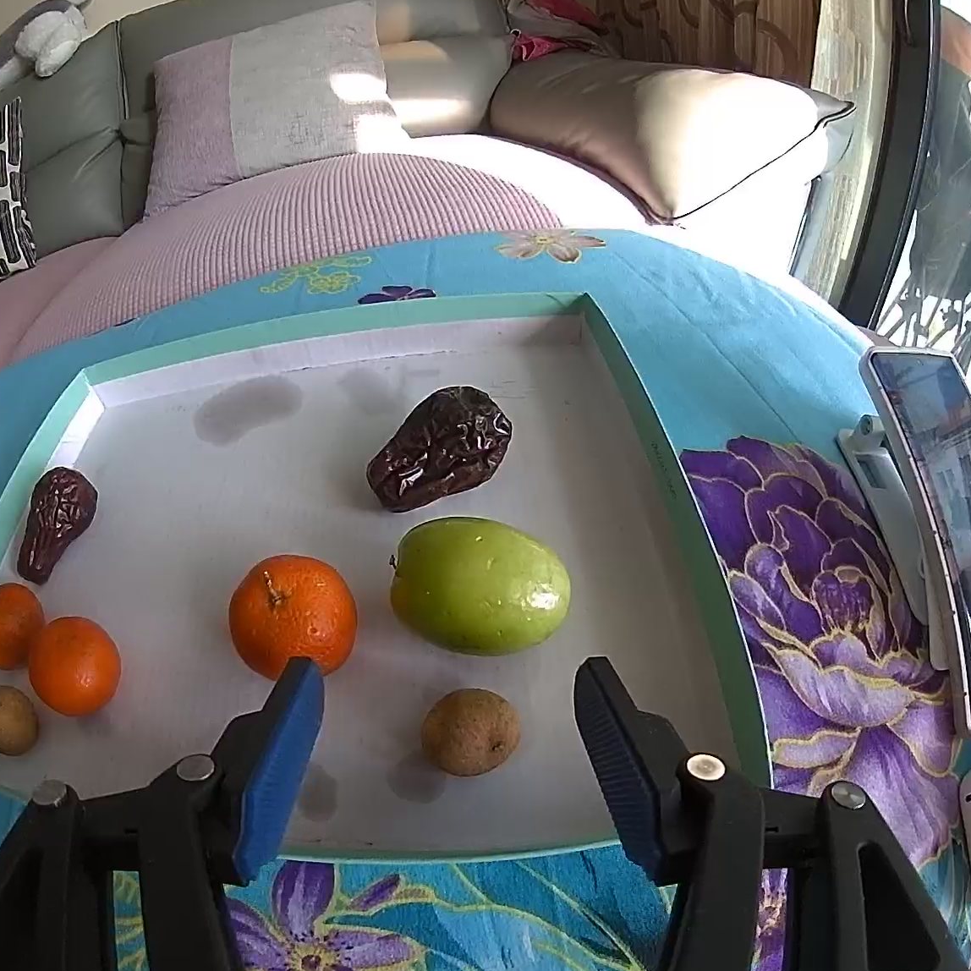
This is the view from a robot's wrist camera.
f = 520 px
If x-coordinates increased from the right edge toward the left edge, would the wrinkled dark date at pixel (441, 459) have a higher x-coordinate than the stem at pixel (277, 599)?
no
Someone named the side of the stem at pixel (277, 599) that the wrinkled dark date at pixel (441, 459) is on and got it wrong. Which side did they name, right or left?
left
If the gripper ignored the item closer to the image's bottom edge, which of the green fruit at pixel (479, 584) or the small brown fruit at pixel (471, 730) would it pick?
the green fruit
